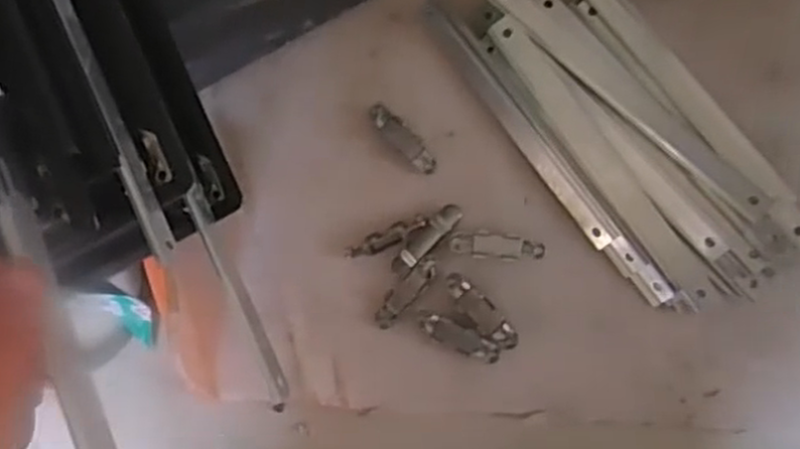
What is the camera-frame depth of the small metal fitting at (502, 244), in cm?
48.0
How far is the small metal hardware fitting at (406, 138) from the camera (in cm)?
50.9
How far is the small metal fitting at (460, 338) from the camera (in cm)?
49.5
